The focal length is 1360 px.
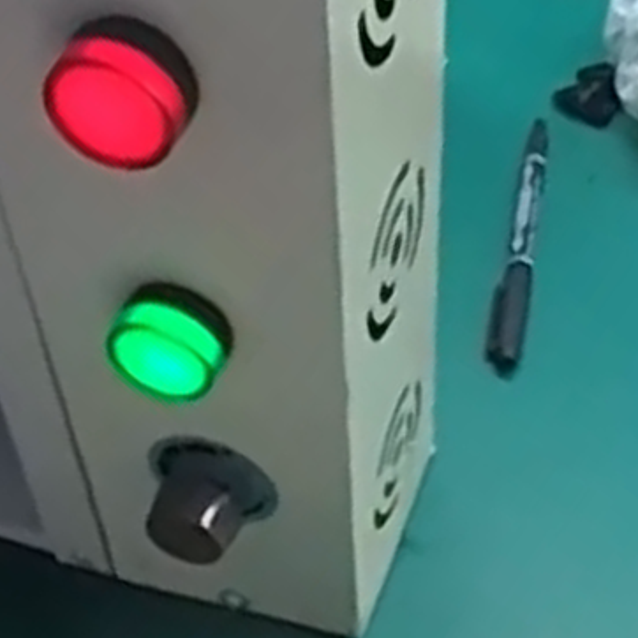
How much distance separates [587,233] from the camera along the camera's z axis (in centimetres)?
55.6

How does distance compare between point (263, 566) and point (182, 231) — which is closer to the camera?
point (182, 231)

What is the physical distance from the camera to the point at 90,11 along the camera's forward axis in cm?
28.0

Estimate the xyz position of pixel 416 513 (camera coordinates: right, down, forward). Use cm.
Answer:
(3.4, 6.8, 47.0)

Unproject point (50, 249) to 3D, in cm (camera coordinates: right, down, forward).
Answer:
(-6.7, -1.7, 35.0)

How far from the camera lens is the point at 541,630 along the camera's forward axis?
1.448 ft

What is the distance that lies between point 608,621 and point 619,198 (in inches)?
7.94

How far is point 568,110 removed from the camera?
1.991 ft

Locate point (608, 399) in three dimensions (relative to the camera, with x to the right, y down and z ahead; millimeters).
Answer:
(109, 30, 508)

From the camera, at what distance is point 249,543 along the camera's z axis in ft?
1.443

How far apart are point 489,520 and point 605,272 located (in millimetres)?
128

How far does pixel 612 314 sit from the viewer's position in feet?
1.742

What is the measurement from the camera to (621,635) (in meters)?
0.439

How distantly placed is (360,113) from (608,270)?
0.269 metres

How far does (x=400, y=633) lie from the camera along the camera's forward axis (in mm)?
441

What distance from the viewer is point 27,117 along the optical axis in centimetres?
31.1

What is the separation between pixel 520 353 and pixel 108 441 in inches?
6.92

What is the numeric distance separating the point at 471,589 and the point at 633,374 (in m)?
0.116

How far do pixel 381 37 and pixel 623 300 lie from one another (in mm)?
265
